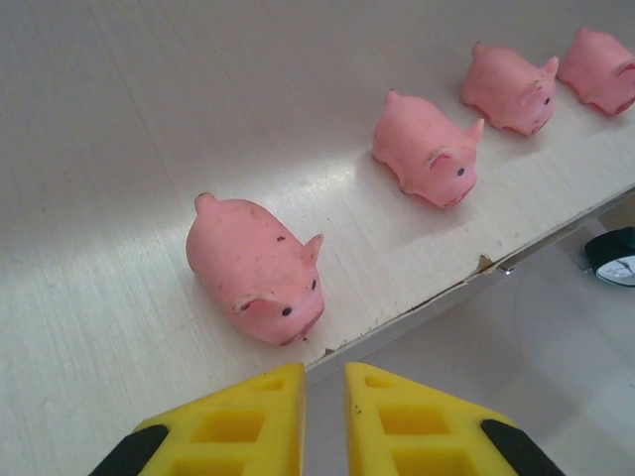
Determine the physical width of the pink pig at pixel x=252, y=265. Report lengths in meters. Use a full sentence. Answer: The width of the pink pig at pixel x=252, y=265 is 0.044 meters.
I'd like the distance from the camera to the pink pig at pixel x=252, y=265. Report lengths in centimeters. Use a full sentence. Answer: Measured from the camera, the pink pig at pixel x=252, y=265 is 10.5 centimeters away.
